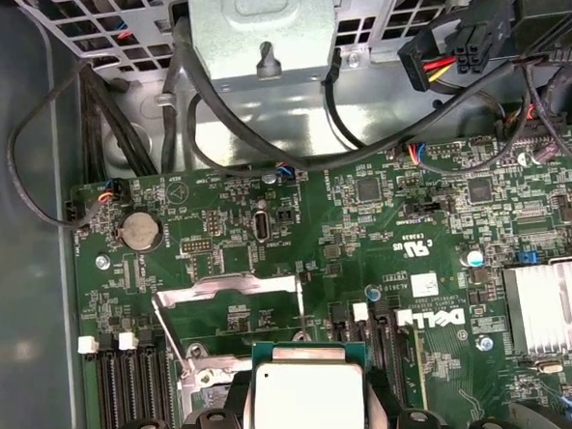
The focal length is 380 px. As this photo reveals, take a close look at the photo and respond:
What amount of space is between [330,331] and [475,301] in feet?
0.25

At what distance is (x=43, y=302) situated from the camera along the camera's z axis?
179mm

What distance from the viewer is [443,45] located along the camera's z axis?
187 millimetres

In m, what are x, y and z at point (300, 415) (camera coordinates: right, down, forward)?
(0.005, 0.076, 0.142)

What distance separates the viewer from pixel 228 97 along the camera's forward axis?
0.23 metres

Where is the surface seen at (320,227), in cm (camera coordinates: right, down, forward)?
(1.8, 0.7, 20.3)

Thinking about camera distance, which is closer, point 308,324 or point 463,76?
point 308,324

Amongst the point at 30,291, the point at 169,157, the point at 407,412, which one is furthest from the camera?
the point at 169,157

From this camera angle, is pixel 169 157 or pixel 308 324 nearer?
pixel 308 324

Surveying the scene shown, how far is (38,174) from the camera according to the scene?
0.19 meters

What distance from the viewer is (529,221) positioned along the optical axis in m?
0.20

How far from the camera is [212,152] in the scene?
223 mm

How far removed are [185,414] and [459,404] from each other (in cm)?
14.1

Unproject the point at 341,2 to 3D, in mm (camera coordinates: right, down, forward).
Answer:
(26, -98, 179)

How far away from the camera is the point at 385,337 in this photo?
191 millimetres

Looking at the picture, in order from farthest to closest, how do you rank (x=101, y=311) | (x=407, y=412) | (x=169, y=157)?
1. (x=169, y=157)
2. (x=101, y=311)
3. (x=407, y=412)

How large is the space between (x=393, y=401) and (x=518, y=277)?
106 mm

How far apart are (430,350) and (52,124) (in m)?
0.23

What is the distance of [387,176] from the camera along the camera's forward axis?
0.20 meters

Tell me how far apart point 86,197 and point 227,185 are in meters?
0.08

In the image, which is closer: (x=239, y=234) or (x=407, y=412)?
(x=407, y=412)

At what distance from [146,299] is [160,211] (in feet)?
0.16

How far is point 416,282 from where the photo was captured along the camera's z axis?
199 mm
